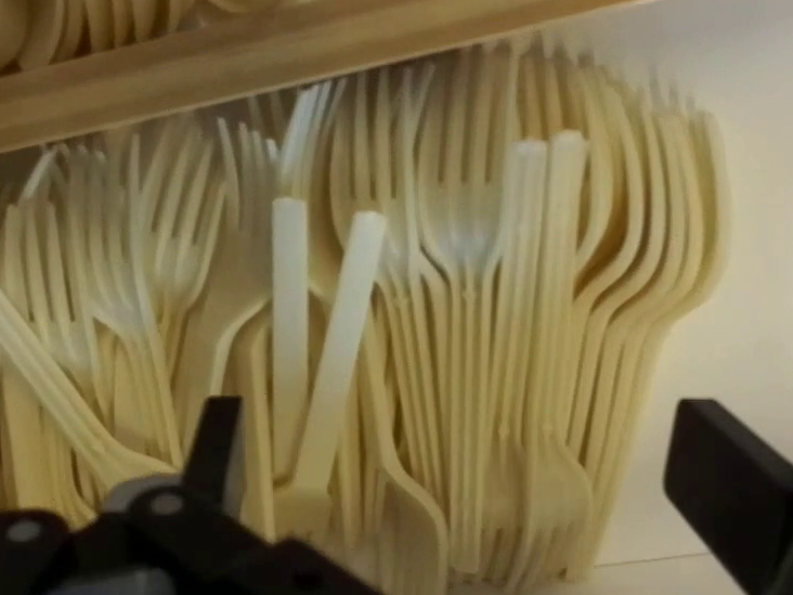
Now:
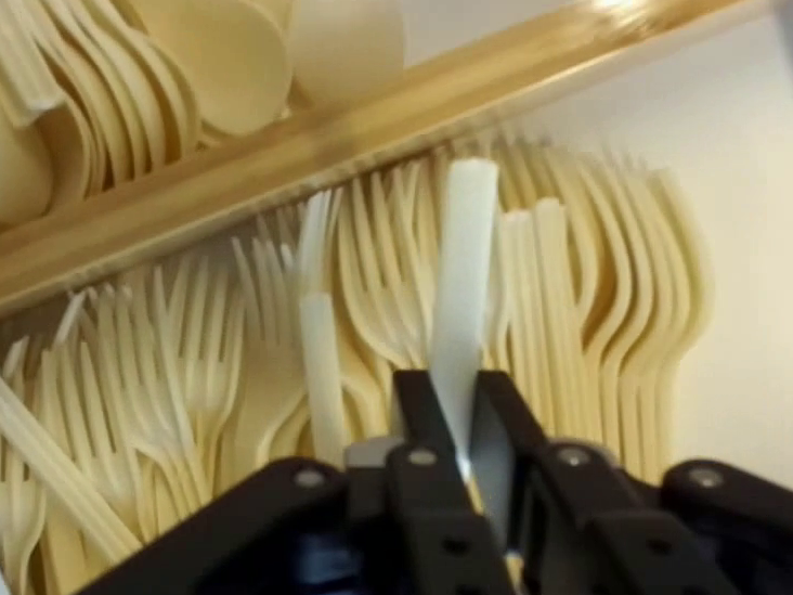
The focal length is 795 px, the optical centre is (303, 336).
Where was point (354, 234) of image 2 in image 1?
[351, 135]
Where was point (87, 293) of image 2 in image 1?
[59, 150]
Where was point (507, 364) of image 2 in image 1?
[490, 301]
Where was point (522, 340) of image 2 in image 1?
[510, 280]
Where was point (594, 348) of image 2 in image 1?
[587, 295]
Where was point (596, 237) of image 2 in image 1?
[615, 179]
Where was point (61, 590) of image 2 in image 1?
[11, 440]
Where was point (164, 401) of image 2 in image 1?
[126, 276]
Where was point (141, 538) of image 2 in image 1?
[97, 408]
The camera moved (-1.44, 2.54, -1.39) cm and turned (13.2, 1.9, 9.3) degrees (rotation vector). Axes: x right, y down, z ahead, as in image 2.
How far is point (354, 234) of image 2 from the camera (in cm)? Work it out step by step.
In image 1: (351, 135)
Lens distortion: small
With the camera's turn undone = (351, 135) rotated by (-13.2, -1.9, -9.3) degrees = (306, 319)
Shift in y = 319 - 234 = 85 px
Pixels from centre = 319 - 336 = -17 px
Depth = (focal length × move down - pixels from centre × move ahead) / shift = (795 × 2.54 - (-17) × (-1.39)) / 85 = (2019.3 - 23.63) / 85 = 1995.67 / 85 = 23.5 cm
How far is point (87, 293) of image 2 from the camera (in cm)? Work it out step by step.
In image 1: (59, 150)
Lens distortion: small
With the camera's turn undone = (59, 150) rotated by (-13.2, -1.9, -9.3) degrees = (23, 378)
Shift in y = 378 - 293 = 85 px
Pixels from centre = 378 - 336 = 42 px
Depth = (focal length × move down - pixels from centre × move ahead) / shift = (795 × 2.54 - 42 × (-1.39)) / 85 = (2019.3 - (-58.38)) / 85 = 2077.68 / 85 = 24.4 cm
